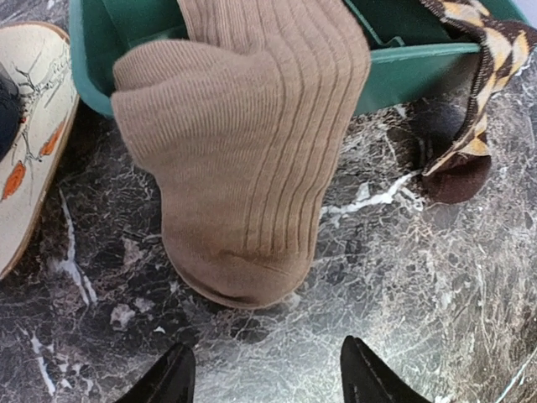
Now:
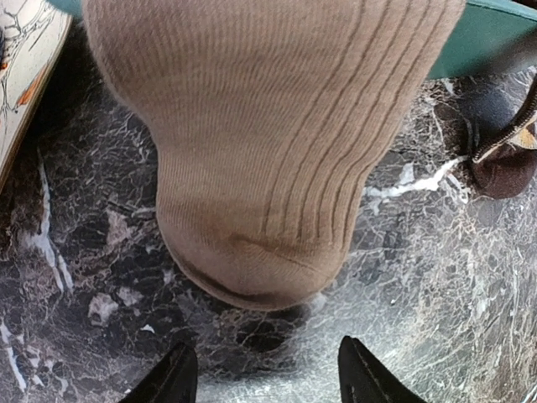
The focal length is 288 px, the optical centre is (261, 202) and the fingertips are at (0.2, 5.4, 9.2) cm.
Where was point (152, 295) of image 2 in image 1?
[162, 303]
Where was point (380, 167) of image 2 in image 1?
[338, 189]
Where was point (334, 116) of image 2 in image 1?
[283, 160]
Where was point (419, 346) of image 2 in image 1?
[389, 335]
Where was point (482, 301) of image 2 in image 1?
[446, 294]
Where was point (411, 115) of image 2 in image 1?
[365, 141]
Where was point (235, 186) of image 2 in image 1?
[220, 214]
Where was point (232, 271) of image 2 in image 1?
[222, 278]
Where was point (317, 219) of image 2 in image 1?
[286, 234]
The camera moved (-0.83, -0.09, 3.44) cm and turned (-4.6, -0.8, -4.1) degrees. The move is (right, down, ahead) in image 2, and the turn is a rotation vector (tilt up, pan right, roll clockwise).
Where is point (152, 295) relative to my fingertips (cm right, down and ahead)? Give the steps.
Same point in image 1: (162, 303)
Lens distortion: noticeable, but triangulation still works here
With the camera's turn undone = (162, 303) rotated by (4.6, 0.8, 4.1) degrees = (163, 270)
Shift in y = 270 − 295 = -25 px
Pixels from centre = 270 − 202 = 68 px
Depth = (focal length × move down − pixels from centre × move ahead) ÷ shift = (288 × (-0.09) − 68 × 3.44) ÷ (-25) = (-25.92 − 233.92) ÷ (-25) = -259.84 ÷ (-25) = 10.4 cm
Right of the camera ≈ -4.3 cm
Down from the camera ≈ 3.7 cm
Offset = (right, down, depth) − fingertips = (-4.3, 3.7, 10.4) − (0.2, 5.4, 9.2) = (-4.5, -1.7, 1.2) cm
Between the fingers? no
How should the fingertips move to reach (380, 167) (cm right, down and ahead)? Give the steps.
Same point in image 1: (338, 189)
Lens distortion: too large to triangulate
Estimated depth ≈ 12.9 cm
Right of the camera ≈ 5.7 cm
Down from the camera ≈ -1.7 cm
Offset = (right, down, depth) − fingertips = (5.7, -1.7, 12.9) − (0.2, 5.4, 9.2) = (5.5, -7.1, 3.7) cm
Between the fingers? no
